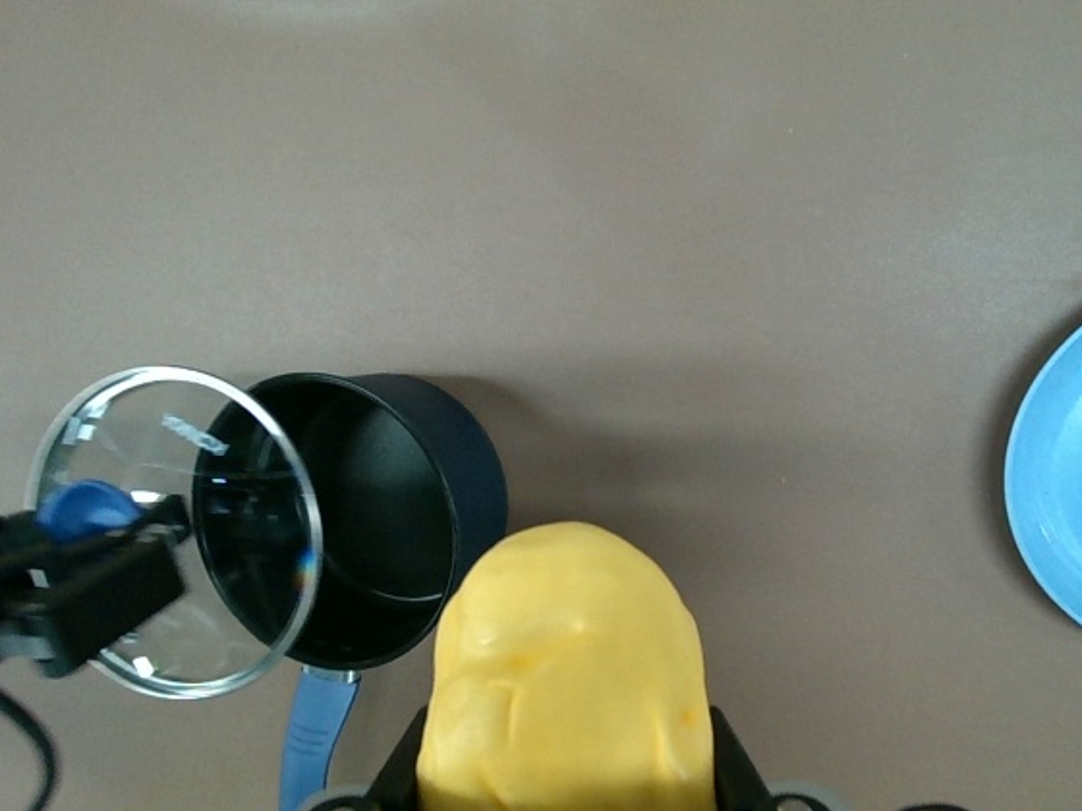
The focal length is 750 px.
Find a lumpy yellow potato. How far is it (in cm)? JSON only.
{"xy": [565, 767], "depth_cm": 11.8}
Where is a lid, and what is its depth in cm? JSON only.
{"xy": [238, 477], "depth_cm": 44.4}
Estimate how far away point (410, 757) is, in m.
0.134
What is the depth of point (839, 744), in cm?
44.2
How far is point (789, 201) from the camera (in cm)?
39.8
